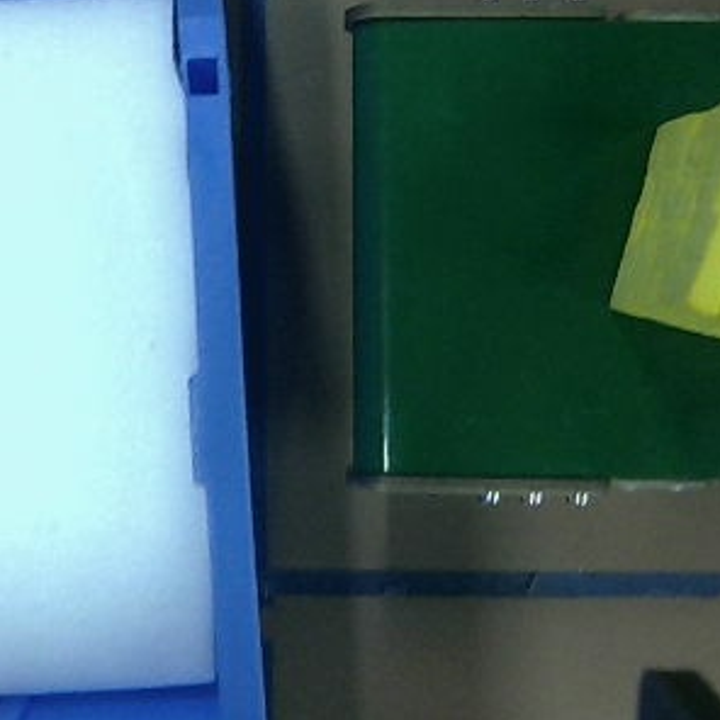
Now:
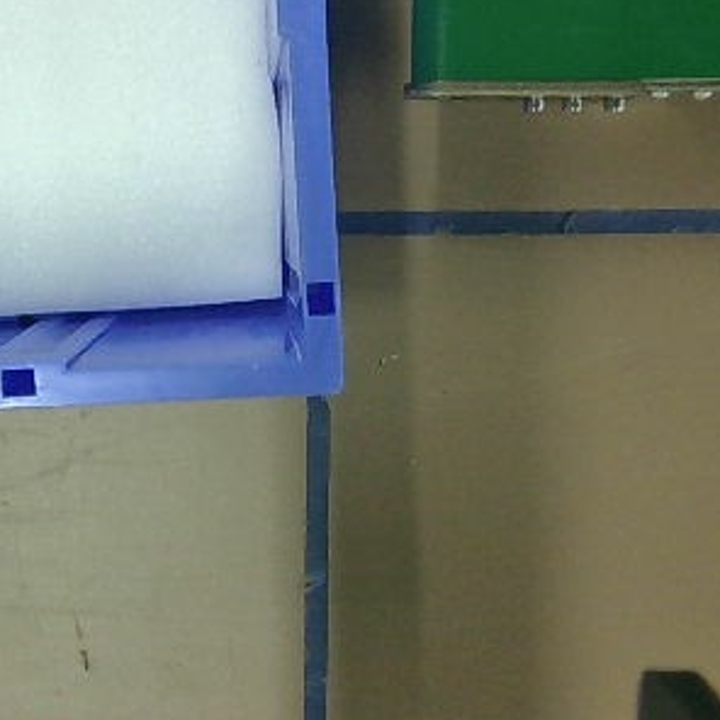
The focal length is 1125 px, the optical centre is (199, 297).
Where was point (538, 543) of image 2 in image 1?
out of view
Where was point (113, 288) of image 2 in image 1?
[23, 674]
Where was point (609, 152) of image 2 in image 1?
[573, 507]
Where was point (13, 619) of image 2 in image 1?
out of view
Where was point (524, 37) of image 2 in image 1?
[474, 429]
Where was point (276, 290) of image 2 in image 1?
[206, 676]
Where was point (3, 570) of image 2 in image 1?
out of view
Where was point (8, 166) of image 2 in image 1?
out of view
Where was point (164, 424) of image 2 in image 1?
out of view
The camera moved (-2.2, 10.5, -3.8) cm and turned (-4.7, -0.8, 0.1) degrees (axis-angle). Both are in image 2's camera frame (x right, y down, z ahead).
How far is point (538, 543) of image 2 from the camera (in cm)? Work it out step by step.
Match in image 1: out of view, so can't triangulate
Depth: about 48.6 cm
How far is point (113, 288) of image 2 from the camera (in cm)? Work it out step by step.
Match in image 1: (23, 674)
Lens distortion: small
With the camera's turn undone = (23, 674) rotated by (4.7, 0.8, -0.1) degrees = (44, 574)
Shift in y = 574 - 288 = 286 px
Pixels from centre = 574 - 297 = 277 px
Depth = (focal length * move down - pixels from centre * move ahead) / shift = (1125 * 10.5 - 277 * (-3.8)) / 286 = (11812.5 - (-1052.6)) / 286 = 12865.1 / 286 = 45.0 cm
